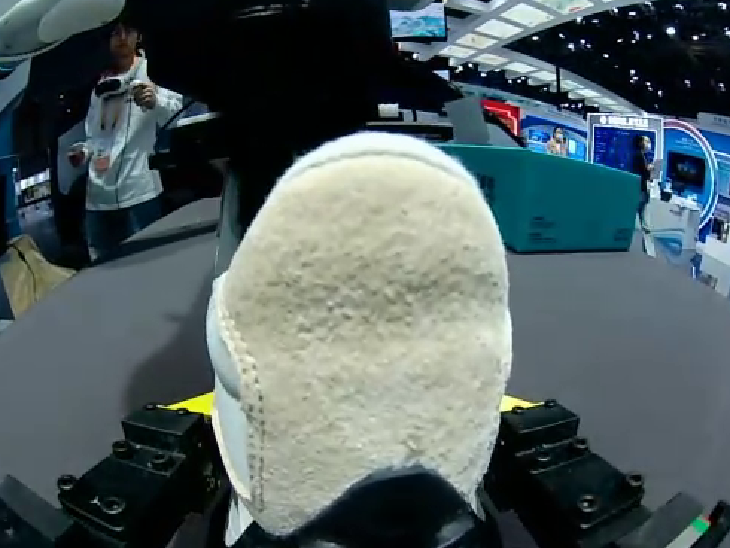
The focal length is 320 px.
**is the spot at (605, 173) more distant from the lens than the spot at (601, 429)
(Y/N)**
Y.

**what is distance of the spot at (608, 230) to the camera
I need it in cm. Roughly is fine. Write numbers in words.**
Forty-one centimetres.

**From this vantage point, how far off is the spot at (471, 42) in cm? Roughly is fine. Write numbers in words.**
Four hundred seventy-one centimetres.

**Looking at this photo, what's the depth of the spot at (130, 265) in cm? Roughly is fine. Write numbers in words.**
Thirty-three centimetres.

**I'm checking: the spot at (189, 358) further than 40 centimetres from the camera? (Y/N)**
N.

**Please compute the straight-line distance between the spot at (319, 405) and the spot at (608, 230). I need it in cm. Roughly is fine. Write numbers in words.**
Fifty-six centimetres.

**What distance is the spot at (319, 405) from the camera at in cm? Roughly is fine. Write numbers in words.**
Five centimetres.

